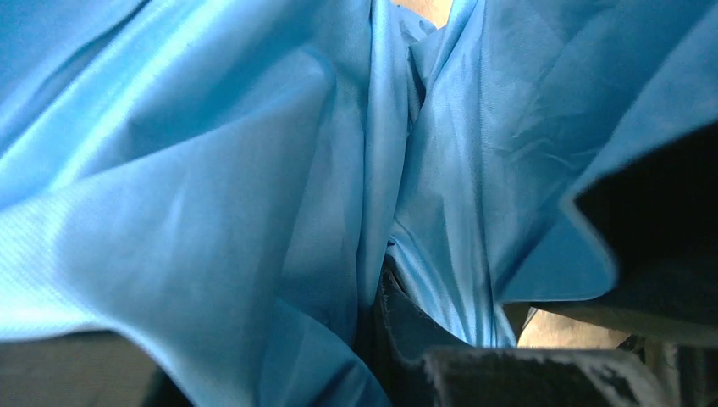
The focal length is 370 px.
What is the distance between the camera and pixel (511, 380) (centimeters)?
I'd say 3.1 cm.

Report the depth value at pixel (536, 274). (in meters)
It's about 0.137 m away.

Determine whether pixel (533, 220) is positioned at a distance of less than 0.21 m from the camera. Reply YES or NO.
YES.

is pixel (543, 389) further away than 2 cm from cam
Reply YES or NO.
YES.

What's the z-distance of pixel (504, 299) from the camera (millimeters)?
About 136 mm.

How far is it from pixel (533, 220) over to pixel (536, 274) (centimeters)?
My estimate is 2.0 cm.

